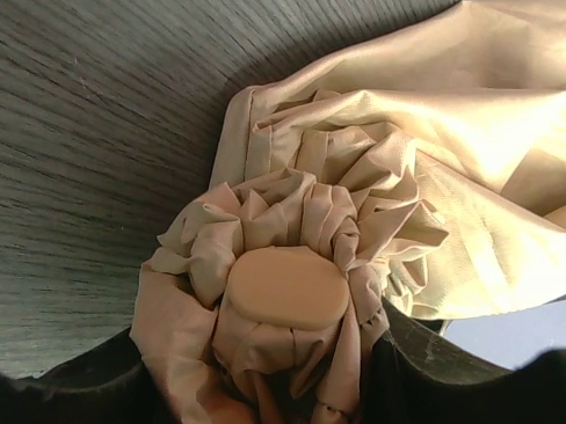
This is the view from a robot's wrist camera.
the point at (374,329) distance from viewpoint: 9.4 centimeters
camera range to the point at (161,162): 11.5 centimeters
the point at (114,262) camera distance: 12.3 centimeters
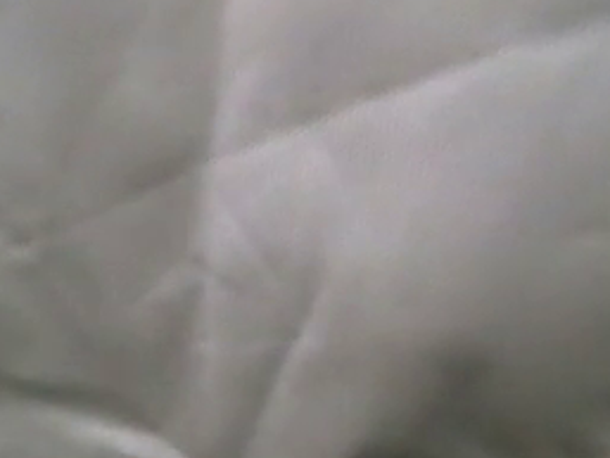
the point at (3,378) distance from viewpoint: 6.6 centimeters
camera range to the point at (416,60): 5.6 centimeters
the point at (155,274) camera distance: 6.3 centimeters
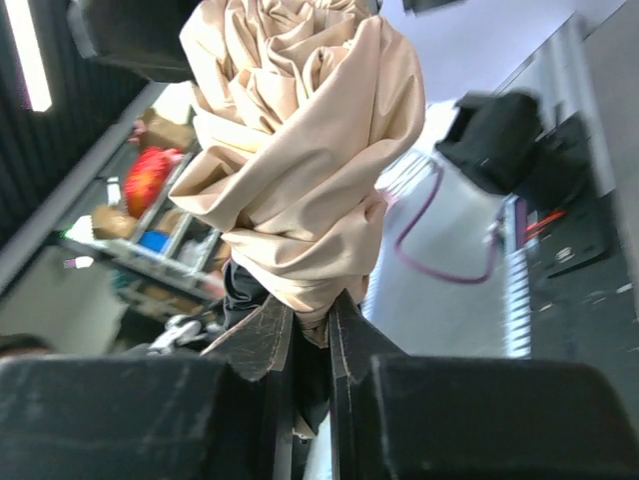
the point at (38,272) distance from viewpoint: 345.3 centimeters
camera range to the point at (621,135): 38.5 centimeters
the point at (505,169) camera distance: 35.1 centimeters
